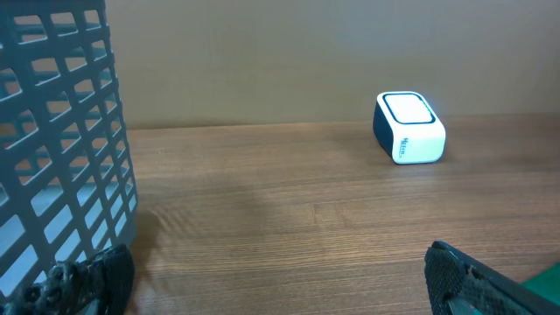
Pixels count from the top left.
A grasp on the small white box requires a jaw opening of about 0.119 m.
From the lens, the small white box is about 0.450 m away.
